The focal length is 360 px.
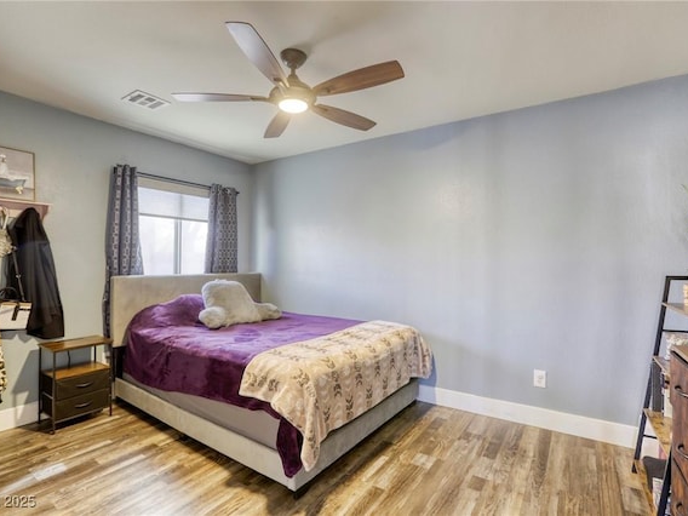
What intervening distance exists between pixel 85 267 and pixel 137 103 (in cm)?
151

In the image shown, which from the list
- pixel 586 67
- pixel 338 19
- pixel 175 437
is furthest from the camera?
pixel 175 437

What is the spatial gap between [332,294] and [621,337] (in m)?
2.64

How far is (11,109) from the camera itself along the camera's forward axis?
9.39ft

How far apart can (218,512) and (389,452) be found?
1.14m

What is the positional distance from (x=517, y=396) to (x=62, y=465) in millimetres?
3292

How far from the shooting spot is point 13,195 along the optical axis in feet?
9.39

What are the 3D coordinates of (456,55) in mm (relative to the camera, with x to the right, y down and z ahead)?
(696, -1253, 2174)

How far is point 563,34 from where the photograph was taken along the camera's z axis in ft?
6.38

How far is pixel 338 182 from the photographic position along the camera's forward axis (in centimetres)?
400

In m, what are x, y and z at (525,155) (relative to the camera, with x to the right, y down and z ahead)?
(1.51, -0.85, 2.90)

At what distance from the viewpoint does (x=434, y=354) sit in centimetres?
331

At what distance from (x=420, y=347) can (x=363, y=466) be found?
118 centimetres

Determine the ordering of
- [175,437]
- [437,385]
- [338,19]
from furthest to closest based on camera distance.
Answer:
1. [437,385]
2. [175,437]
3. [338,19]

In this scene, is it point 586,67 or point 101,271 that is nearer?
point 586,67

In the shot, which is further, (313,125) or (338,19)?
(313,125)

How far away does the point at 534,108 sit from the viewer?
2.86 metres

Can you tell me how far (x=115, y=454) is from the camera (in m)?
2.46

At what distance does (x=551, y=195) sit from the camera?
2.78 meters

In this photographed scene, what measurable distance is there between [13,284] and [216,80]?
2.19 meters

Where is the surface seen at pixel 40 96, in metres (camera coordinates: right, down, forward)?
(-2.39, -1.28, 2.89)

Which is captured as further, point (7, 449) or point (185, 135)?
point (185, 135)

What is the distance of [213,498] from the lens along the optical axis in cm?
200
